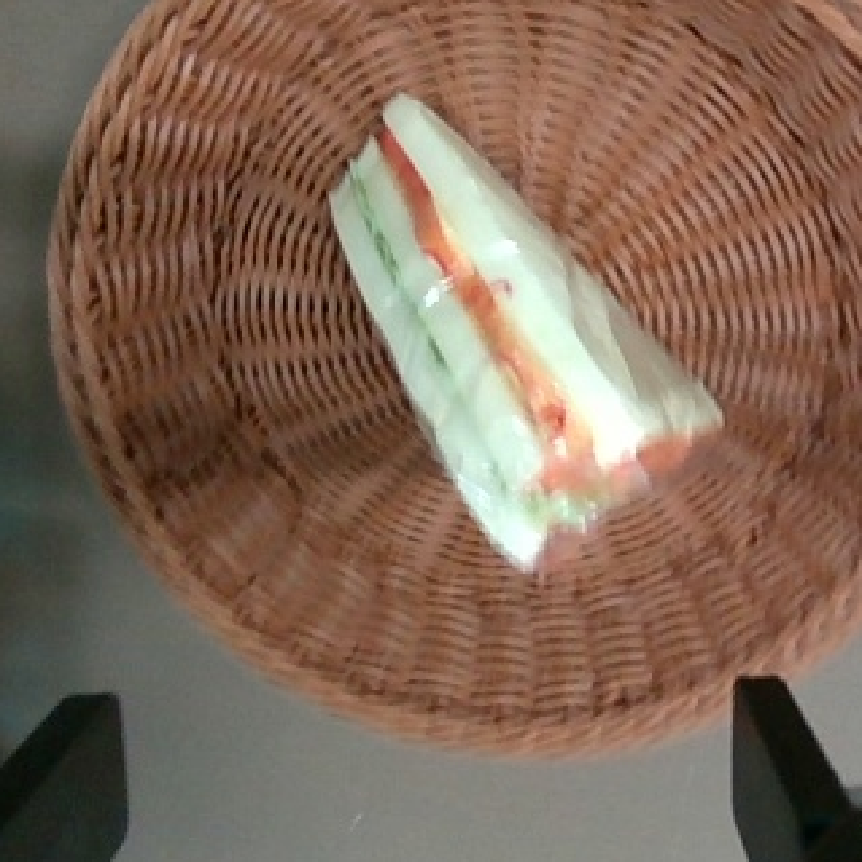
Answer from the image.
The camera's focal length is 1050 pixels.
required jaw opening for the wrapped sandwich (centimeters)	5.8
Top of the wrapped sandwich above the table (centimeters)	13.1
